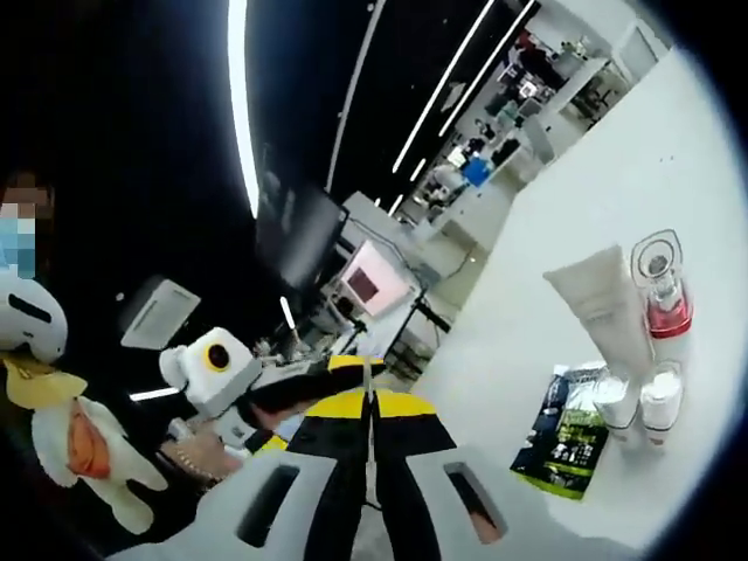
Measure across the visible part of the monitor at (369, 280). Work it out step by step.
True span ~ 22.8 cm
Endpoints: (351, 259), (392, 306)
Span in the image = sqrt((392 - 351)**2 + (306 - 259)**2) = 62 px
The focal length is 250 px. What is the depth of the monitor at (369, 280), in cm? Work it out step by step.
Distance = focal length * true span / span in the image = 250 * 22.8 / 62 = 91.9 cm
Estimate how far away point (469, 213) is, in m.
2.746
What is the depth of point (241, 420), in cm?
16.6
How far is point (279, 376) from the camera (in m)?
0.200
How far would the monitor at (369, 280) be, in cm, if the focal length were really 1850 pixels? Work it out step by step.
Distance = focal length * true span / span in the image = 1850 * 22.8 / 62 = 680.3 cm
